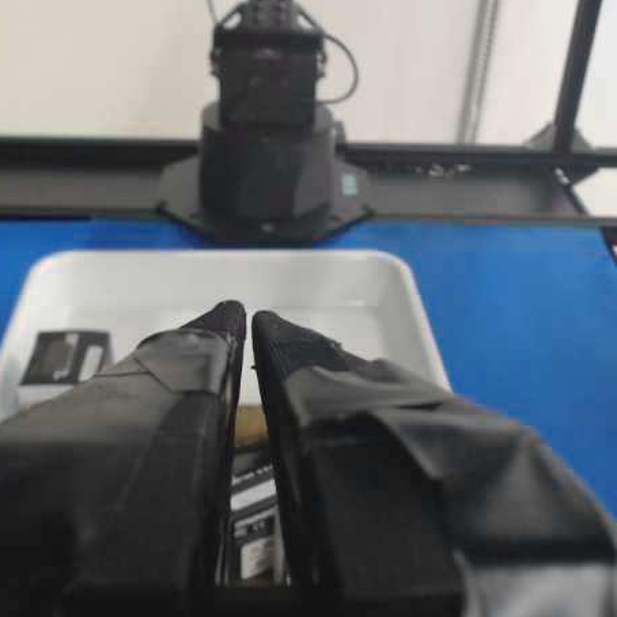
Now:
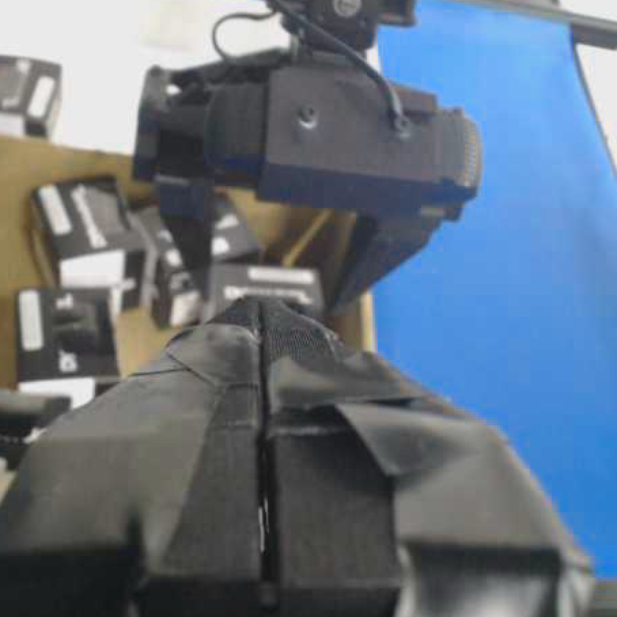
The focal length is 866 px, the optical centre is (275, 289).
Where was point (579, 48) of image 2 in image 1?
[615, 249]
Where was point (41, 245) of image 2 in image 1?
hidden
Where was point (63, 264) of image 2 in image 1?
hidden
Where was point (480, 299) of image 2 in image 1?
hidden
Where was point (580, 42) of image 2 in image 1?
[616, 244]
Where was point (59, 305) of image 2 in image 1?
hidden
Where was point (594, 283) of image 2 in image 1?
out of view
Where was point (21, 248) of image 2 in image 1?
hidden
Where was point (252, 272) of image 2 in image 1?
hidden
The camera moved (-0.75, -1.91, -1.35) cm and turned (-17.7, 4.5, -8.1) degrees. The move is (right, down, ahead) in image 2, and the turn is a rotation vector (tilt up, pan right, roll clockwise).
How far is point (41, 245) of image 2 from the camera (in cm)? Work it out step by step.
In image 1: hidden, so can't triangulate
Depth by eye: about 47.7 cm
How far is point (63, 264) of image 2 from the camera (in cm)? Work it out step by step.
In image 1: hidden, so can't triangulate
Depth by eye: about 44.6 cm
